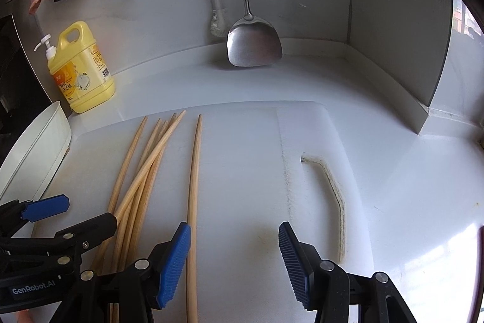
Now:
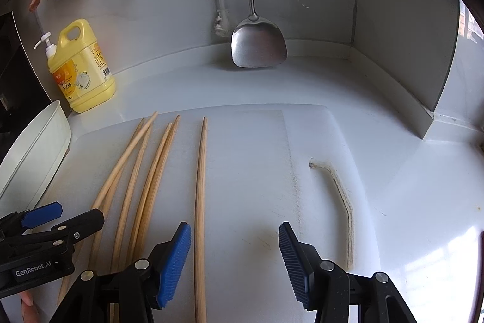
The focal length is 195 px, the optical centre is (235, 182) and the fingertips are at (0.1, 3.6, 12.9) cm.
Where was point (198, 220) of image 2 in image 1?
[191, 215]
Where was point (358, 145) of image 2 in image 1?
[353, 141]
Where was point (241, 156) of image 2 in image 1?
[234, 152]
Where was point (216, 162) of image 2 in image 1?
[210, 158]
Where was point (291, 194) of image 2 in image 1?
[283, 188]
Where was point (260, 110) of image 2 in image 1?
[254, 107]
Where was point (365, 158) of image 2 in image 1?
[360, 154]
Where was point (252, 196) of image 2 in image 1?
[245, 192]
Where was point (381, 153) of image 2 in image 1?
[376, 149]
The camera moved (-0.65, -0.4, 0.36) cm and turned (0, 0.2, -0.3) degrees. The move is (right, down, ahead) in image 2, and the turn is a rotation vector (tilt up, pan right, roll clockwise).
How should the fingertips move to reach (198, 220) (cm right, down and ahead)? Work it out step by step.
Match in image 1: (191, 215)
Lens distortion: small
Without the rotation = (191, 215) rotated by (0, -0.2, 0.3) degrees = (190, 215)
Parallax in x = 190 - 198 = -8 px, too small to triangulate
Depth ≈ 13.9 cm
Right of the camera = (x - centre x) · depth / focal length = (198 - 235) · 13.9 / 195 = -2.6 cm
Down from the camera = (y - centre y) · depth / focal length = (220 - 182) · 13.9 / 195 = 2.7 cm
Offset = (right, down, depth) - fingertips = (-2.6, 2.7, 13.9) - (0.1, 3.6, 12.9) = (-2.7, -0.9, 1.0) cm
Between the fingers? maybe
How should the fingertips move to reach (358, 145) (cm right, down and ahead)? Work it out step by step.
Match in image 1: (353, 141)
Lens distortion: too large to triangulate
Depth ≈ 17.7 cm
Right of the camera ≈ 13.3 cm
Down from the camera ≈ -3.9 cm
Offset = (right, down, depth) - fingertips = (13.3, -3.9, 17.7) - (0.1, 3.6, 12.9) = (13.2, -7.5, 4.8) cm
Between the fingers? no
